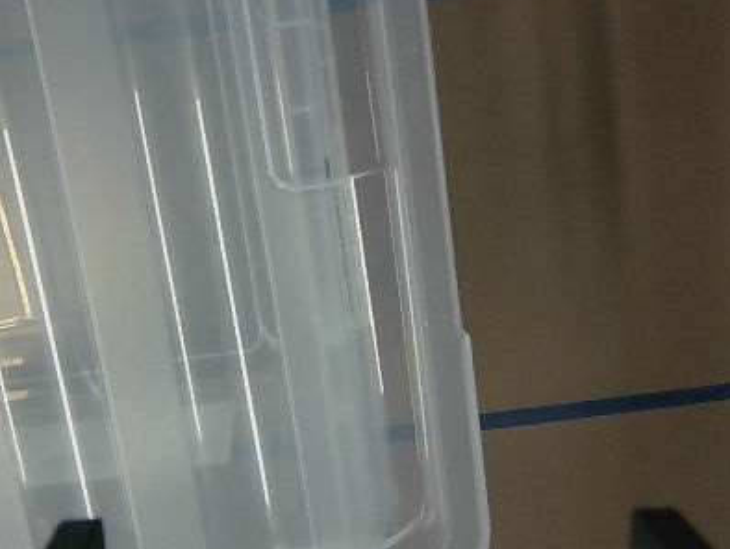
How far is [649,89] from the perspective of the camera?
451 mm

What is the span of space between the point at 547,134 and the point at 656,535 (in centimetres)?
33.6

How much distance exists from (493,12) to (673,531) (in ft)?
1.12

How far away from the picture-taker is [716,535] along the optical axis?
527mm

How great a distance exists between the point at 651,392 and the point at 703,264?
78 mm

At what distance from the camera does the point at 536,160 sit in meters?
0.46

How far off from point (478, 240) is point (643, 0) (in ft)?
0.48

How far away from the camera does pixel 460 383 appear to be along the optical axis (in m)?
0.30

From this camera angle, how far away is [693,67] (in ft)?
1.47

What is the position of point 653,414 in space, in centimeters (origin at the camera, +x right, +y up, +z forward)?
(16.2, -7.8, 50.2)

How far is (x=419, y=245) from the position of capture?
0.29 m

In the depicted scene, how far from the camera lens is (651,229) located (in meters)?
0.47

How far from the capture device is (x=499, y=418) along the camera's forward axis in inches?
19.59

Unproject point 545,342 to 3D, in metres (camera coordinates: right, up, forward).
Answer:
(0.099, -0.037, 0.486)

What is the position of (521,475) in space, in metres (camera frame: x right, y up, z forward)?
(0.089, -0.115, 0.508)

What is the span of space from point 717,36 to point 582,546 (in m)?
0.30

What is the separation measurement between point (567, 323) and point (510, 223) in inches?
2.61

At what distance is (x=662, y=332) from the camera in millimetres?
489
